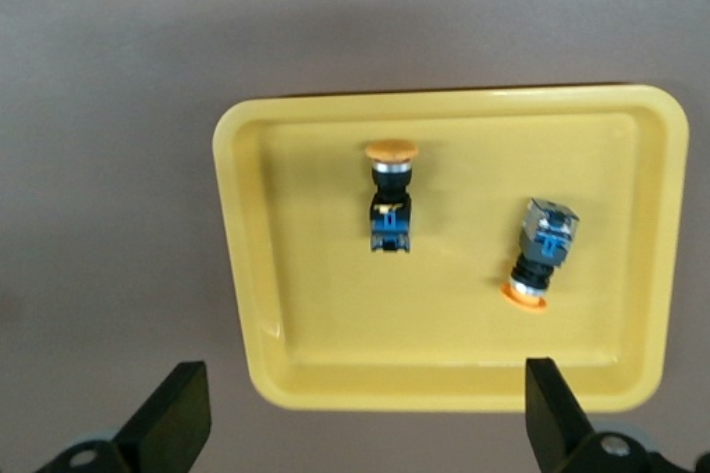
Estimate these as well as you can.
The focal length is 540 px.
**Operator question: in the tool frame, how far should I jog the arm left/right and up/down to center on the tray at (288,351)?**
Left: 8.6 centimetres, down: 13.3 centimetres.

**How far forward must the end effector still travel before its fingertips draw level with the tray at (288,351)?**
29.5 centimetres.

